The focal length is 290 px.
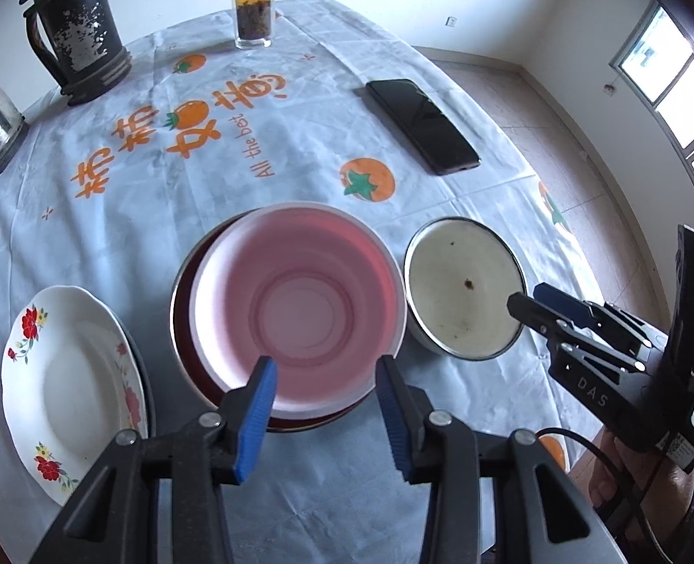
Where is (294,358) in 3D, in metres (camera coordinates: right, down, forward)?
(-0.032, 0.047, 0.174)

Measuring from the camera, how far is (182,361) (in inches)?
5.28

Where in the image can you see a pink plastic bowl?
[300,307]

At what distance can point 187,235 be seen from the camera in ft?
0.71

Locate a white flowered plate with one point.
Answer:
[72,383]

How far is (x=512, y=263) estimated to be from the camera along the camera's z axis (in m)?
0.21

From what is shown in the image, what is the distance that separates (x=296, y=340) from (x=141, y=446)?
0.399 ft

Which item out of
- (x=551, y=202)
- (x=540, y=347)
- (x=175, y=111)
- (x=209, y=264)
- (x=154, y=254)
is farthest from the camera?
(x=551, y=202)

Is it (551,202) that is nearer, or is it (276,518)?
(276,518)

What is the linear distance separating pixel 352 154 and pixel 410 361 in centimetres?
20.0

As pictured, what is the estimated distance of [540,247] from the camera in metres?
0.28

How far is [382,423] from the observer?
19.7 centimetres

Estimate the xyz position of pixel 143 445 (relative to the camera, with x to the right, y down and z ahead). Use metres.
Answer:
(-0.059, 0.048, 0.060)

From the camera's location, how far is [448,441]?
67 millimetres

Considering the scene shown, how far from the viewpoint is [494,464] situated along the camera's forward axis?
0.207ft

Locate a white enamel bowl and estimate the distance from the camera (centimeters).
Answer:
[462, 287], 24.5 centimeters

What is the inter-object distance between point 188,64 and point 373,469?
1.799 feet

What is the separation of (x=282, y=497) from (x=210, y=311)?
145 mm

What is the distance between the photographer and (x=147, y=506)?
45 millimetres
